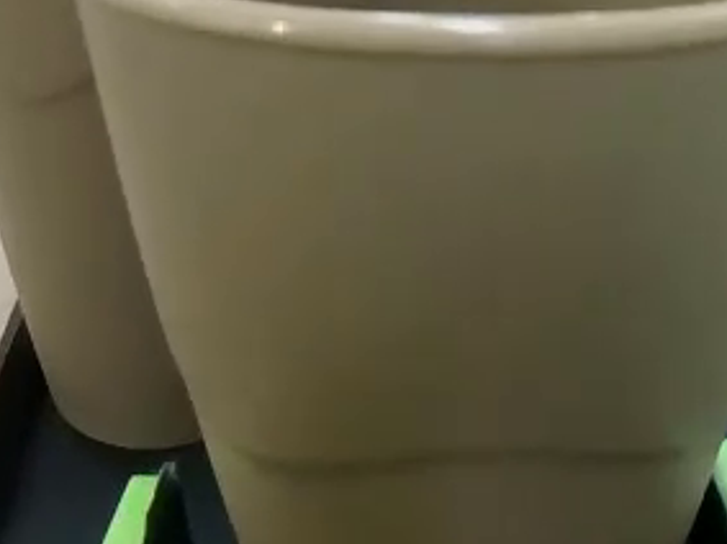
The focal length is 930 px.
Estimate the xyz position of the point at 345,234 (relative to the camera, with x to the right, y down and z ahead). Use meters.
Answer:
(-0.001, -0.003, 0.067)

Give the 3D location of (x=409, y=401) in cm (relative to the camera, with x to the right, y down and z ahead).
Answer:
(0.4, 1.1, 7.7)

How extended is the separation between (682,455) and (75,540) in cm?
16.3

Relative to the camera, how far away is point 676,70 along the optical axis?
58 millimetres

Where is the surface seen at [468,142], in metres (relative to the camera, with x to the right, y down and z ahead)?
(0.007, -0.008, 0.060)

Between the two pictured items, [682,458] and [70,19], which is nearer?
[682,458]

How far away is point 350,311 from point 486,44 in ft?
0.081

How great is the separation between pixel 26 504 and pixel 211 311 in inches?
6.50

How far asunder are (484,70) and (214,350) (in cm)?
4.0

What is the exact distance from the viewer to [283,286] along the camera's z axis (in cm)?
7.2

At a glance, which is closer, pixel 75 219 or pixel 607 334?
pixel 607 334

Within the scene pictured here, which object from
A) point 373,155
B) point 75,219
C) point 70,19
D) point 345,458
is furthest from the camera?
point 75,219

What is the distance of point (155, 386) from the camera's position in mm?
217

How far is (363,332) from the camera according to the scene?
73 mm

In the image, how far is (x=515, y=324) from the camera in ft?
0.230

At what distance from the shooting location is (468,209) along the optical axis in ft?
0.208

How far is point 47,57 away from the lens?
16.2cm

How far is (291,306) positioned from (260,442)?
0.84 inches

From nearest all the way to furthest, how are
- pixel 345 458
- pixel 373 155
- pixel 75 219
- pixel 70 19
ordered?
pixel 373 155 → pixel 345 458 → pixel 70 19 → pixel 75 219

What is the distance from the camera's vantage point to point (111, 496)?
0.730ft

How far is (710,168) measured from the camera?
64 mm

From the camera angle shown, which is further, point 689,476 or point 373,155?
point 689,476

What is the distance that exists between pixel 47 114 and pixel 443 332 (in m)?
0.124
